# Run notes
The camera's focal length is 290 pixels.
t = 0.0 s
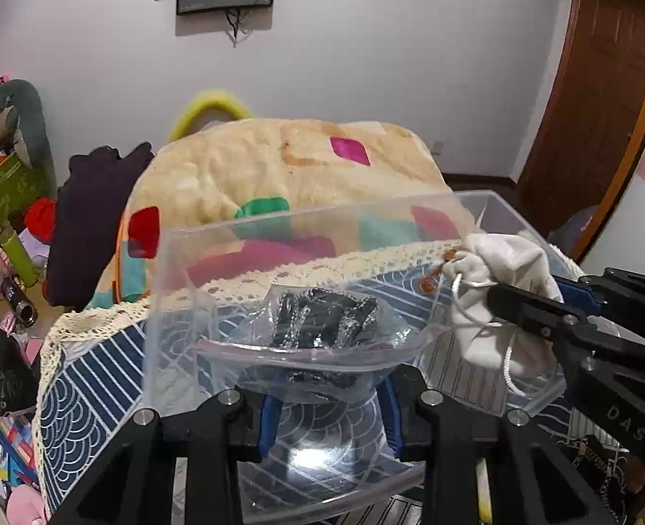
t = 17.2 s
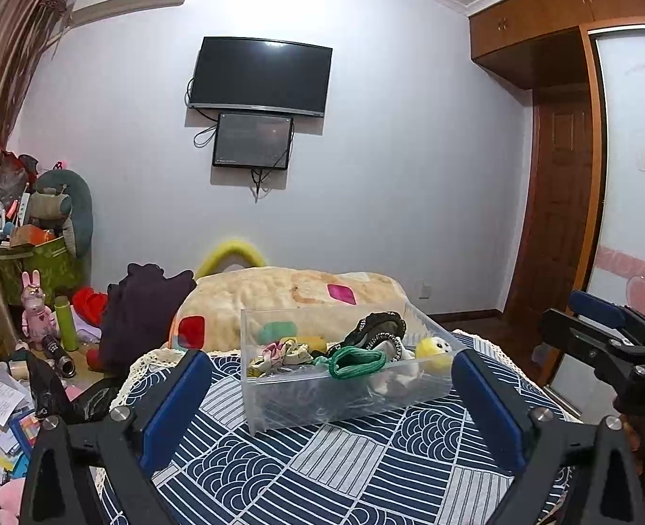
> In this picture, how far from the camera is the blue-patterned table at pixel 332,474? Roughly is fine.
9 inches.
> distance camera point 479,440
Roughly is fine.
9 inches.
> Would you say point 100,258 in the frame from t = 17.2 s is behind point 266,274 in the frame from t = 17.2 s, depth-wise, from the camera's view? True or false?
True.
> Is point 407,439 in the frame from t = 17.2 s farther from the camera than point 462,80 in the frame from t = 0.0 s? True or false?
False.
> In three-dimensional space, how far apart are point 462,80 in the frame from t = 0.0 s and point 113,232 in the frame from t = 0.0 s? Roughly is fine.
70 inches.
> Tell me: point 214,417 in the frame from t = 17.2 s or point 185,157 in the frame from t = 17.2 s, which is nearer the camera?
Point 214,417 in the frame from t = 17.2 s.
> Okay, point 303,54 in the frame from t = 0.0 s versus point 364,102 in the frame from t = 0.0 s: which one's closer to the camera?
Point 303,54 in the frame from t = 0.0 s.
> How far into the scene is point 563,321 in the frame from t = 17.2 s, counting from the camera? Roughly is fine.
4 inches.
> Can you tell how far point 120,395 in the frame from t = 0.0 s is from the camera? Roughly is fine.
6 inches.
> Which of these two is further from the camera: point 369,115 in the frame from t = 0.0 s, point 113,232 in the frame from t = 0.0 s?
Point 369,115 in the frame from t = 0.0 s.
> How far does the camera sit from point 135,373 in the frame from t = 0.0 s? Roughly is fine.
7 inches.
